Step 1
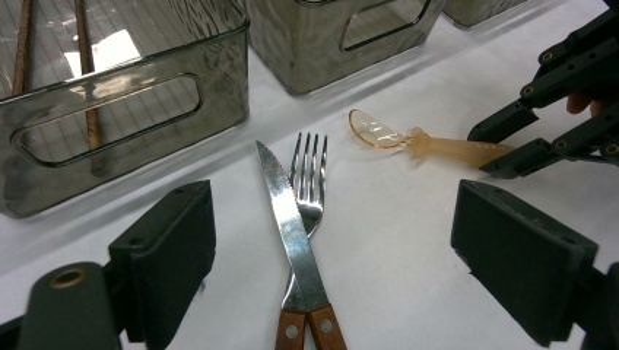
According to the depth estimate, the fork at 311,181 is 20.6 cm from the camera.
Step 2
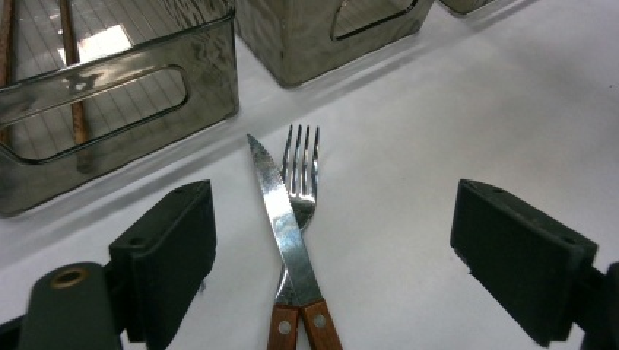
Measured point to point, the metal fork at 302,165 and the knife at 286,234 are 4.9 cm apart.
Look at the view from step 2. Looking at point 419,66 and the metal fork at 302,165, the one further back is point 419,66.
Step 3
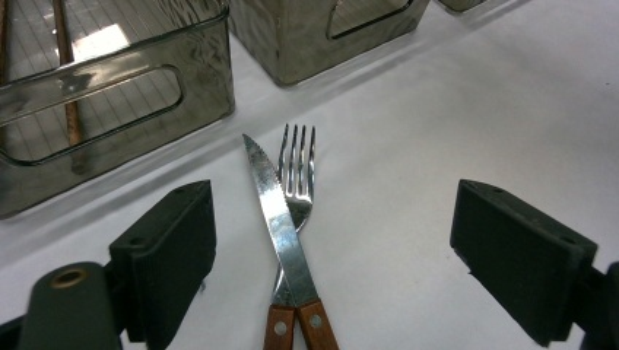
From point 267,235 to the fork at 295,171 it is 4.5 cm.
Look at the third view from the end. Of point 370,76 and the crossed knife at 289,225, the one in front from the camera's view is the crossed knife at 289,225.
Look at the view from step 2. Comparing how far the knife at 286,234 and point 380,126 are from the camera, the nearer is the knife at 286,234.
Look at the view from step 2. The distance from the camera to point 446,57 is 27.2 cm.
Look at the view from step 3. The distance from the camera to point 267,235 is 18.1 cm.
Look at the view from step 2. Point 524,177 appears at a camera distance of 22.0 cm.
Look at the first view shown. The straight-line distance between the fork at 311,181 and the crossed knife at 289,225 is 3.6 cm.
